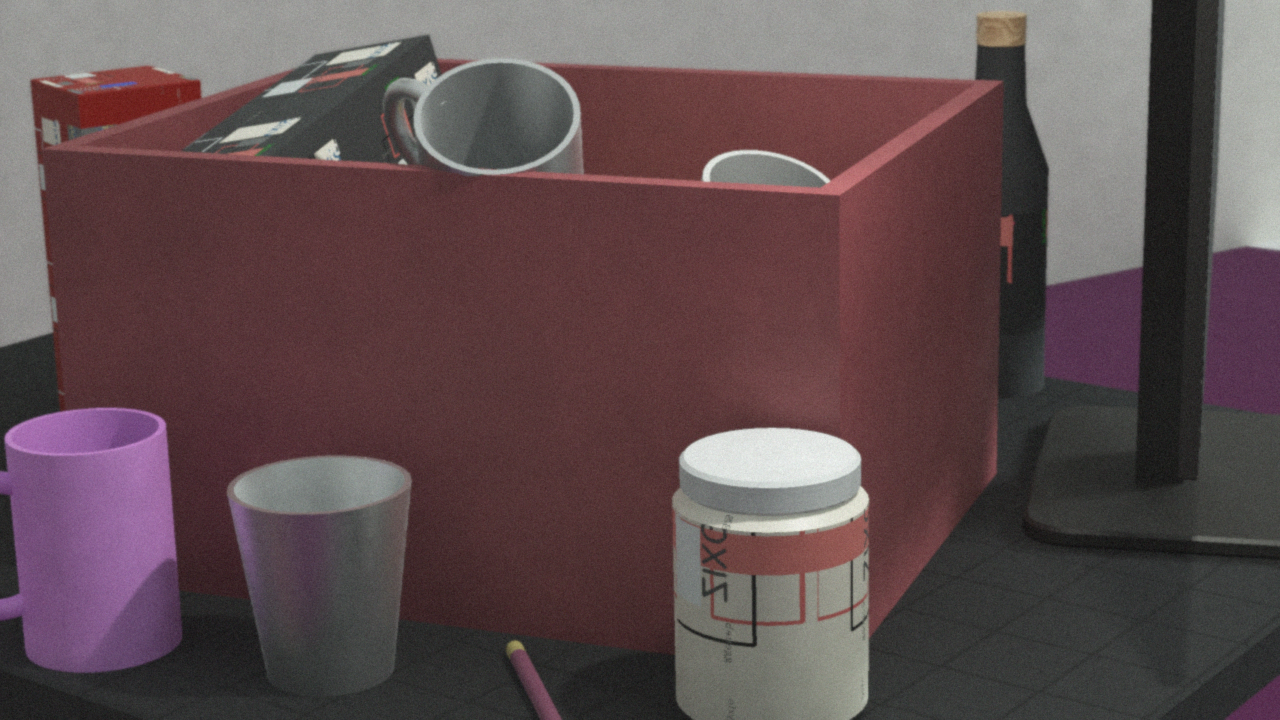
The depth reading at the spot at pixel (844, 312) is 106 centimetres.
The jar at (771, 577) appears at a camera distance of 101 centimetres.
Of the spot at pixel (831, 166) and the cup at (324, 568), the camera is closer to the cup at (324, 568).
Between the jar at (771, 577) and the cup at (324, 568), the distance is 20 centimetres.
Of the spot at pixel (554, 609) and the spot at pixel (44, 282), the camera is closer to the spot at pixel (554, 609).
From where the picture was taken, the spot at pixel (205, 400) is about 119 centimetres away.
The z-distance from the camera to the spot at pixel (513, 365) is 112 centimetres.
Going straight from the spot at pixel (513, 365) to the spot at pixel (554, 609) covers 12 centimetres.
